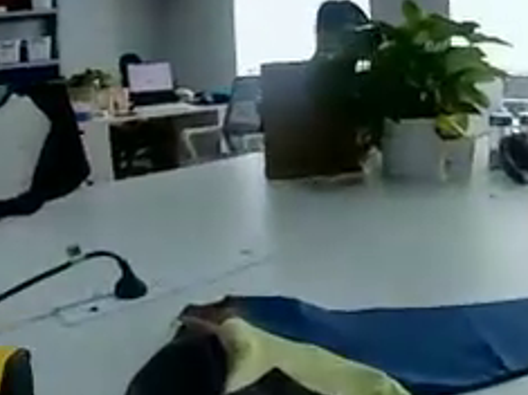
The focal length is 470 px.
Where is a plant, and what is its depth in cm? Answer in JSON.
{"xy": [421, 68], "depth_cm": 88.2}
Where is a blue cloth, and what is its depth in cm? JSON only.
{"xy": [441, 351], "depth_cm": 35.7}
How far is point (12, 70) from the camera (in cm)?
412.5
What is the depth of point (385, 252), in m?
0.590
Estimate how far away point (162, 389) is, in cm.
28.8
